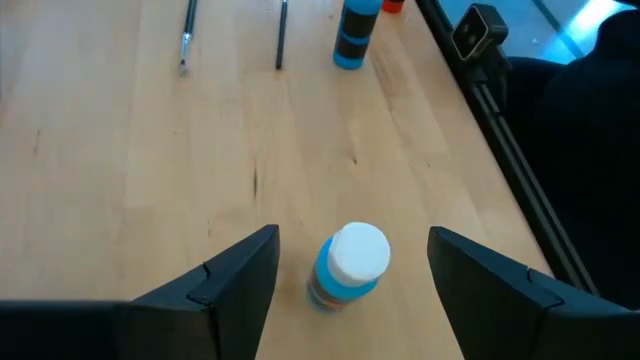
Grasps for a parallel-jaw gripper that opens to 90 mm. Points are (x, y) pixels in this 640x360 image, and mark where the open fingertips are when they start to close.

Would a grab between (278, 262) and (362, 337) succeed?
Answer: No

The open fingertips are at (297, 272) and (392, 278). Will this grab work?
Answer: Yes

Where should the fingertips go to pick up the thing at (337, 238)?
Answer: [[307, 234], [384, 308]]

